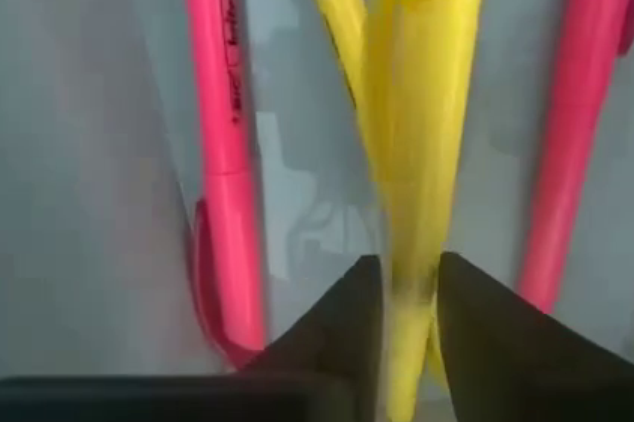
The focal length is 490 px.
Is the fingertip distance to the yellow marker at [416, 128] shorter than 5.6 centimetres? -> Yes
